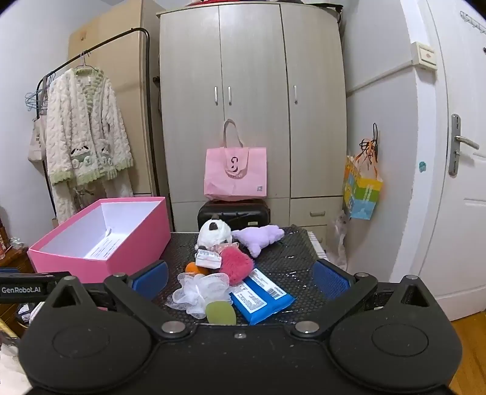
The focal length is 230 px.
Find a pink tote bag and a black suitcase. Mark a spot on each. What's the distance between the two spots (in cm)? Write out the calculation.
Pink tote bag: at (235, 173), depth ≈ 112.9 cm
Black suitcase: at (242, 214), depth ≈ 109.1 cm
Difference in the image plane ≈ 20.8 cm
Depth difference = 112.9 - 109.1 = 3.8 cm
Total distance = sqrt(difference in the image plane^2 + depth difference^2) = sqrt(20.8^2 + 3.8^2) = 21.1 cm
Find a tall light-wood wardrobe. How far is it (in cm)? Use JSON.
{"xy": [264, 66], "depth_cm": 103.8}
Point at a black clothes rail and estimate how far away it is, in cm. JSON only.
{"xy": [134, 29], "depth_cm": 79.0}
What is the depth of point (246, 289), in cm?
35.9
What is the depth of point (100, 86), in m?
0.96
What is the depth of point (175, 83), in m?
1.07
